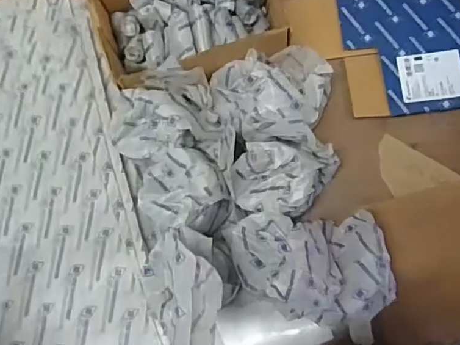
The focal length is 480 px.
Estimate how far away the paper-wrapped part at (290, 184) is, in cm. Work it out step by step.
Endpoints: (229, 176), (333, 176)
Real size ≈ 11.2 cm
Apparent size = 333 − 229 = 104 px
Distance = focal length × real size ÷ apparent size = 480 × 11.2 ÷ 104 = 51.7 cm
